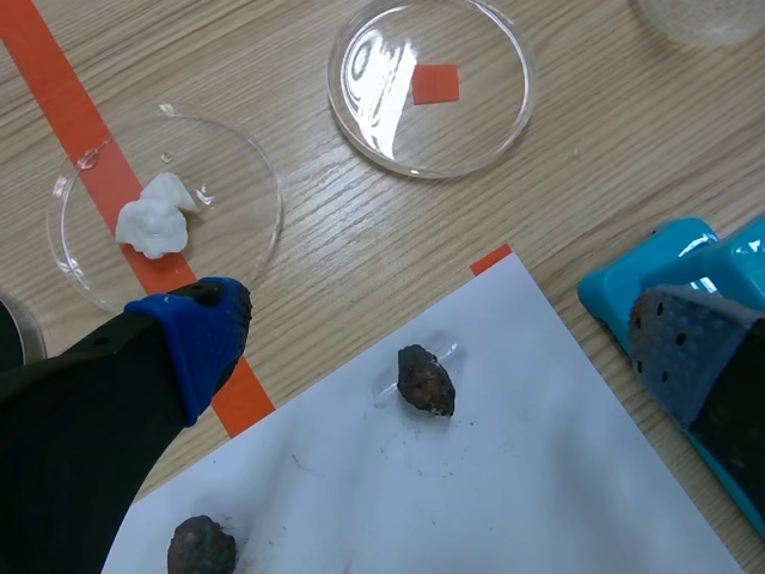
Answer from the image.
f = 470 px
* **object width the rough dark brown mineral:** 20mm
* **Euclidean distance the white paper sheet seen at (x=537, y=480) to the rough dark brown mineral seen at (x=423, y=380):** 60mm
